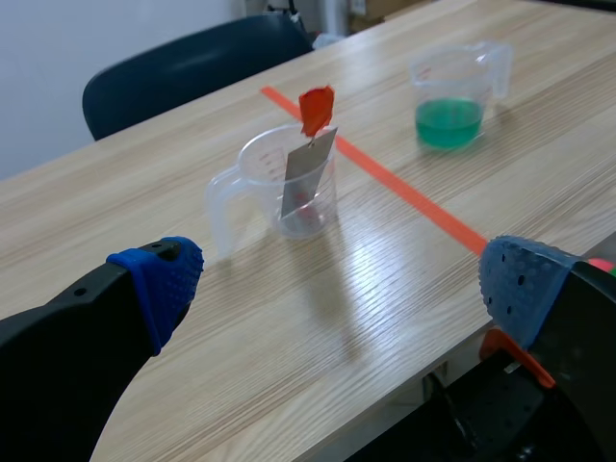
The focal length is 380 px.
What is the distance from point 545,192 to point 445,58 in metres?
0.198

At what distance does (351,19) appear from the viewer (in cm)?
257.6

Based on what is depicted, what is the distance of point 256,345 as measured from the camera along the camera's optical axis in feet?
1.031

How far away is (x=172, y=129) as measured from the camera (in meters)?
0.605

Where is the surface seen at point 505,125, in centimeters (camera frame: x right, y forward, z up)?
(23.8, 45.8, 13.8)

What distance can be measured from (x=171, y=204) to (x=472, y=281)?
35.2 cm

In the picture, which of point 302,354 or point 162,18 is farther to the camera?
point 162,18

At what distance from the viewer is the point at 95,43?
3.531ft

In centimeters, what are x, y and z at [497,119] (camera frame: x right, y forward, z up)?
(23.2, 46.9, 14.8)

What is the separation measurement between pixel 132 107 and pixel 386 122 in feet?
1.460

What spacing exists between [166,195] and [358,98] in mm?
314

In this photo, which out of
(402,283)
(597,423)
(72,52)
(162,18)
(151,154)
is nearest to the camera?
(597,423)

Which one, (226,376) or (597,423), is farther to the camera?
(226,376)

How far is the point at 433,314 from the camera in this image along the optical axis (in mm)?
305

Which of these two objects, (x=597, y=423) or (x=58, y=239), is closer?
(x=597, y=423)

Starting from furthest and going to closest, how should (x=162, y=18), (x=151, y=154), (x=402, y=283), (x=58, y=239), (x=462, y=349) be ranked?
1. (x=162, y=18)
2. (x=151, y=154)
3. (x=58, y=239)
4. (x=402, y=283)
5. (x=462, y=349)

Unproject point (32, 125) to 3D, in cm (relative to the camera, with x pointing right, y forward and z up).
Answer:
(-73.4, 98.6, 29.8)

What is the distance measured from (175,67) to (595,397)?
0.762 meters

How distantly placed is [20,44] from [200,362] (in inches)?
39.51

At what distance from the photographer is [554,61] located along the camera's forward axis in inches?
21.51

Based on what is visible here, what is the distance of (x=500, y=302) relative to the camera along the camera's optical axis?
0.103 meters

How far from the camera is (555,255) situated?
86 millimetres

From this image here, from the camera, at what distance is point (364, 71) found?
63.1cm
